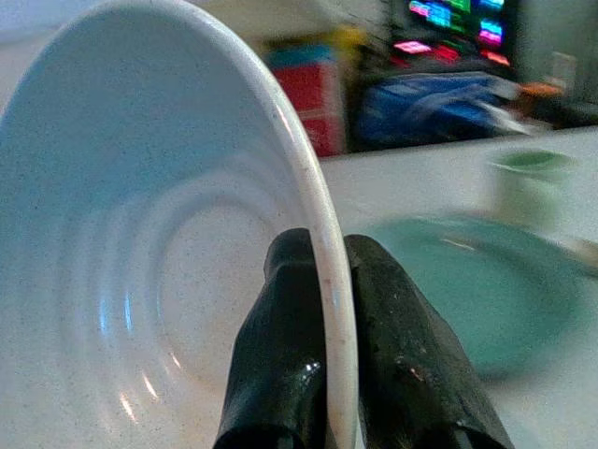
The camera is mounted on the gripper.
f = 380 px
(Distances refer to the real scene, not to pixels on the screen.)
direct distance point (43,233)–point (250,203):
8 centimetres.
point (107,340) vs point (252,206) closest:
Point (252,206).
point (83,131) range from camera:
12 centimetres.
